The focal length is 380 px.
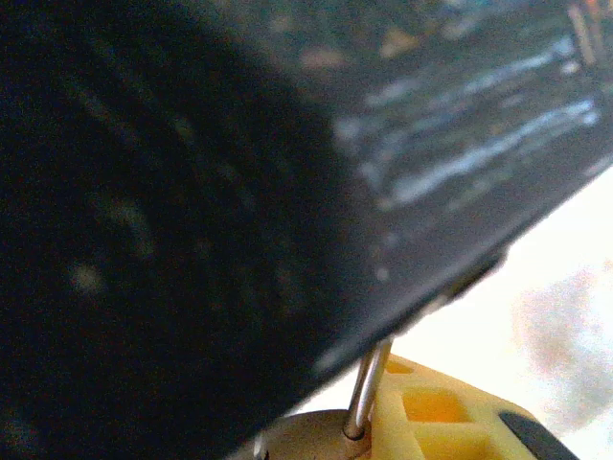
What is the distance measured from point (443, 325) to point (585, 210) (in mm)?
118

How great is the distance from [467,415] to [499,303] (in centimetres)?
11.3

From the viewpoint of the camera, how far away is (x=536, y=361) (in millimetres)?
171

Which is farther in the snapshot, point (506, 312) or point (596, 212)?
point (596, 212)

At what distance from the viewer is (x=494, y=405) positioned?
66 millimetres

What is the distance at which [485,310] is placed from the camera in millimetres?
156

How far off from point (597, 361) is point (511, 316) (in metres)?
0.076

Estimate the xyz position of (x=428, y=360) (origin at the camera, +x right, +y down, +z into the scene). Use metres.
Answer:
(0.048, 0.048, 0.140)

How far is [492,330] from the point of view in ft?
0.516

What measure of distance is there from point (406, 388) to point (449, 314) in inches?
3.29

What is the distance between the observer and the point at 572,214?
0.189 meters

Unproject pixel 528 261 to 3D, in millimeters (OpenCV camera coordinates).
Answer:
(104, 13, 171)

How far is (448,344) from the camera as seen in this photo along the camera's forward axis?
14.5cm

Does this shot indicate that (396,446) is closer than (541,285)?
Yes

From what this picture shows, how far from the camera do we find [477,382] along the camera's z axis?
0.152 m

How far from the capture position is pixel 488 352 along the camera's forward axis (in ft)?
0.510

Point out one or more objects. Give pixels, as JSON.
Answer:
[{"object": "small brass padlock", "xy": [309, 439]}]

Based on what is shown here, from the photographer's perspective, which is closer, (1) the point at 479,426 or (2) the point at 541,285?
(1) the point at 479,426
